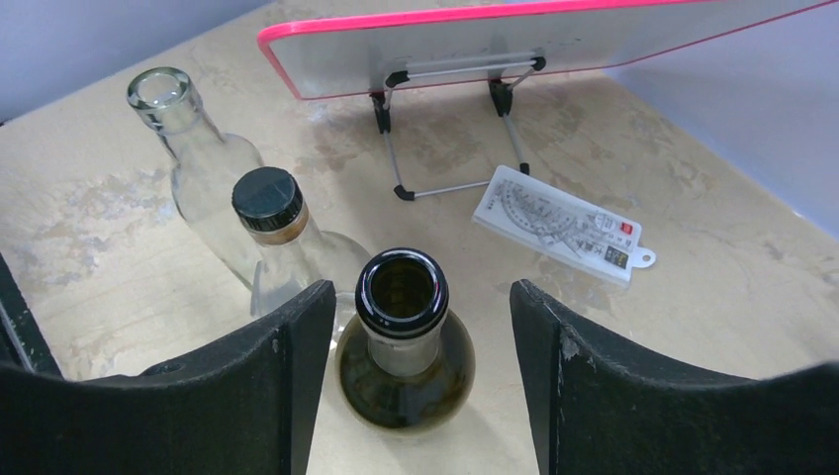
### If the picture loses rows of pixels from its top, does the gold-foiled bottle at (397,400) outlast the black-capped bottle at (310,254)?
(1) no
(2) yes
2

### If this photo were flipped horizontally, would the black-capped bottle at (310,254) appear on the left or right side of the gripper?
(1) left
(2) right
2

